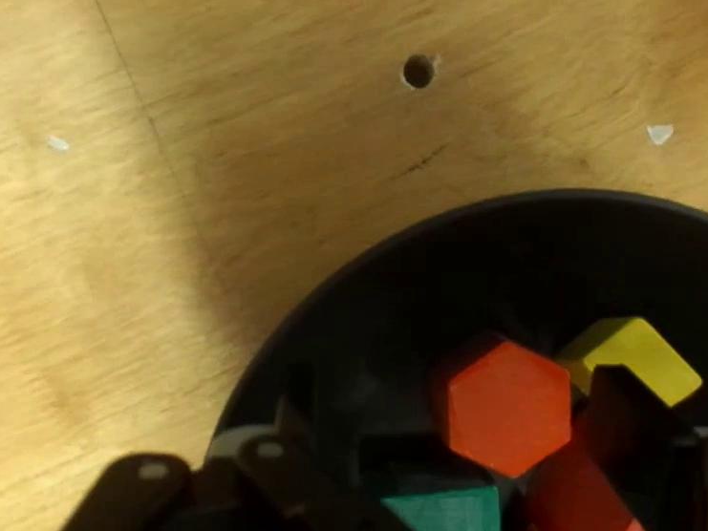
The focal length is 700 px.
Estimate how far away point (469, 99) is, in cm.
21.2
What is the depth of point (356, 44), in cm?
20.8
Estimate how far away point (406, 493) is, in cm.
21.8
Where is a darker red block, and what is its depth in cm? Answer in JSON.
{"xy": [574, 504], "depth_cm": 20.8}
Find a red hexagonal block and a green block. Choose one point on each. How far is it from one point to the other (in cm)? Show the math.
Red hexagonal block: at (508, 410), depth ≈ 19.3 cm
Green block: at (453, 521), depth ≈ 19.9 cm
Difference in the image plane ≈ 3.5 cm
Depth difference = 19.9 − 19.3 = 0.6 cm
Distance = √(difference in the image plane² + depth difference²) = √(3.5² + 0.6²) = 3.6 cm
